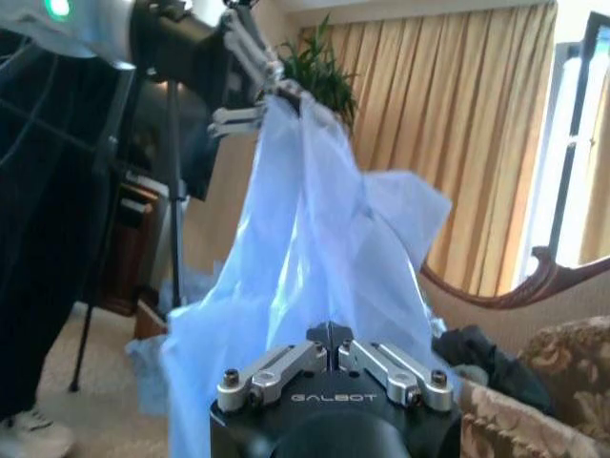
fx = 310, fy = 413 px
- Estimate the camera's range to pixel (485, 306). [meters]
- 1.596 meters.
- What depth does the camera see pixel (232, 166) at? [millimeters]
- 2700 millimeters or so.
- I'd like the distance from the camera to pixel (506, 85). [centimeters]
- Maybe 221.5 centimeters.
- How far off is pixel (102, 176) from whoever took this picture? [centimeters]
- It's about 76.3 centimeters away.
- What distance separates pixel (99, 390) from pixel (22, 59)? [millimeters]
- Around 911 millimeters.
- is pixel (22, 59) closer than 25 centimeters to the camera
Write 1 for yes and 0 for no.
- 0
